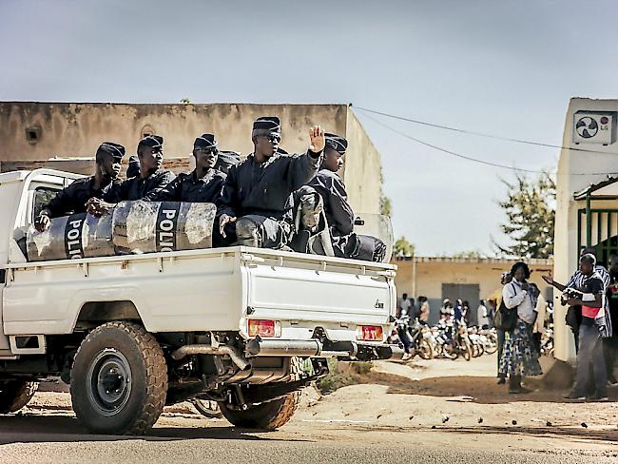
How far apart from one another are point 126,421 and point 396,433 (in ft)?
9.50

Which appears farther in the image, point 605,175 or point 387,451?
point 605,175

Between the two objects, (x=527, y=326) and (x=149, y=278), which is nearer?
(x=149, y=278)

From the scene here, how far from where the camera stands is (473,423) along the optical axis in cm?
1097

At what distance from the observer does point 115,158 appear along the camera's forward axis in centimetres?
974

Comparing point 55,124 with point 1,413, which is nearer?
point 1,413

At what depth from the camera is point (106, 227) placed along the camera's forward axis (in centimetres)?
855

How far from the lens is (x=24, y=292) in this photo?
8.98m

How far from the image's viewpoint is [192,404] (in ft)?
38.0

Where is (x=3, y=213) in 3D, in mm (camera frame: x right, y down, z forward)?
(-2950, -179, 9656)

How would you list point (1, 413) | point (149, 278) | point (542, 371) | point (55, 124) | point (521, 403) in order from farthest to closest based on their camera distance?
point (55, 124)
point (542, 371)
point (521, 403)
point (1, 413)
point (149, 278)

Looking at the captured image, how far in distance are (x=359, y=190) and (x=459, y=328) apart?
8488 mm

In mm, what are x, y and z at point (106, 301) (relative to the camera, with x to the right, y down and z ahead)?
(-1683, 582, 8336)

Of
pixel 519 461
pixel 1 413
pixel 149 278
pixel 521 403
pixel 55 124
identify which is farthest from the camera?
pixel 55 124

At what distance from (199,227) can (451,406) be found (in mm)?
5581

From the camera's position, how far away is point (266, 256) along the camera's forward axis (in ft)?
24.9

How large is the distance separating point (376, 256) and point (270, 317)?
2.02 metres

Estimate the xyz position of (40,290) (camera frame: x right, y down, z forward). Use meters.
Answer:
(-2.37, 0.52, 8.83)

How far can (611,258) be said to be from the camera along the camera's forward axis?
1473cm

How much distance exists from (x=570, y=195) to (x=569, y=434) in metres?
6.98

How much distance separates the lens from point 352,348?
8211 millimetres

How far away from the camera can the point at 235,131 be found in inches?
713

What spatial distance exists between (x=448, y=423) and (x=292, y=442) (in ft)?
12.1
